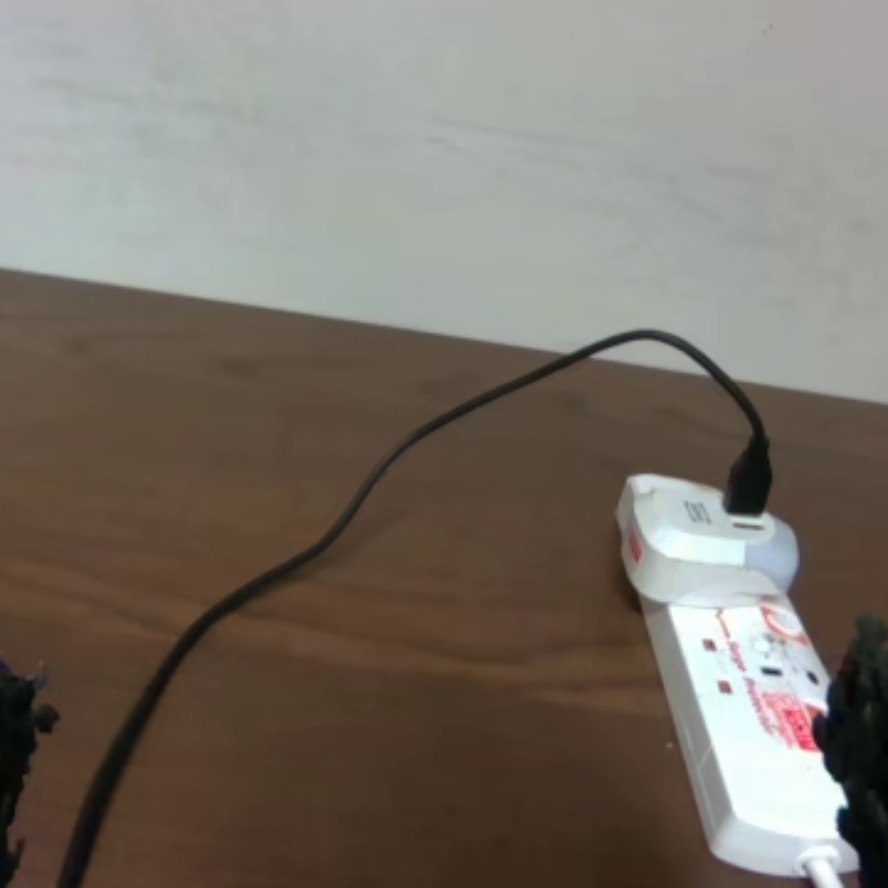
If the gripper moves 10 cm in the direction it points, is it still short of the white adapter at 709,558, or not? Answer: Yep.
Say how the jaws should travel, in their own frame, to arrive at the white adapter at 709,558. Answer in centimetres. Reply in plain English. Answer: Using the gripper's own axes, the move from the fingertips to the white adapter at 709,558 is 12.1 cm to the right, 10.8 cm down and 20.7 cm forward.
